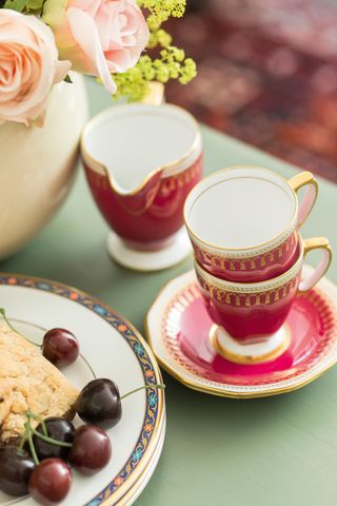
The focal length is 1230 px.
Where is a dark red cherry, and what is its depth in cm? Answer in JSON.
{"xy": [100, 404], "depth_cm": 61.9}
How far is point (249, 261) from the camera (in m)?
0.637
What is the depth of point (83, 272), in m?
0.764
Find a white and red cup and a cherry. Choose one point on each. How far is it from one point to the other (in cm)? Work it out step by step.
White and red cup: at (258, 306), depth ≈ 65.5 cm
Cherry: at (90, 449), depth ≈ 59.7 cm
Offset in the image plane ≈ 10.9 cm
Depth offset = 65.5 - 59.7 = 5.8 cm
Straight-line distance = √(offset in the image plane² + depth offset²) = √(10.9² + 5.8²) = 12.3 cm
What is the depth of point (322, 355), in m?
0.663
